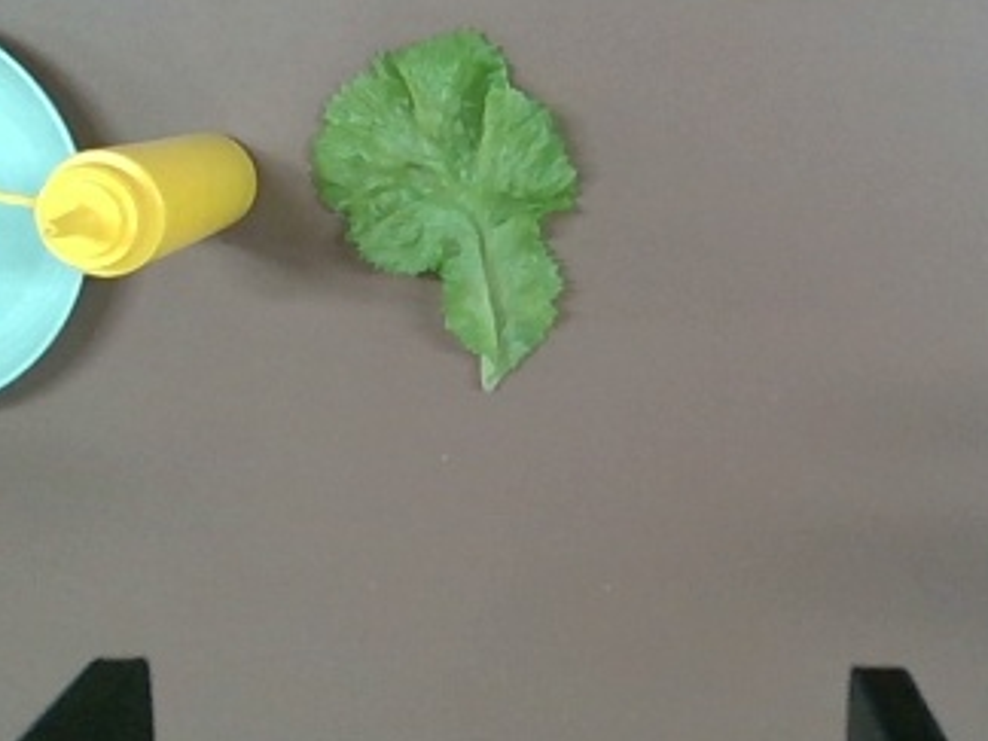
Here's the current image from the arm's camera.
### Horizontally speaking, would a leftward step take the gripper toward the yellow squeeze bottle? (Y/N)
Y.

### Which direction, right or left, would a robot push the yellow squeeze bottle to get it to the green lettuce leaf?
Right.

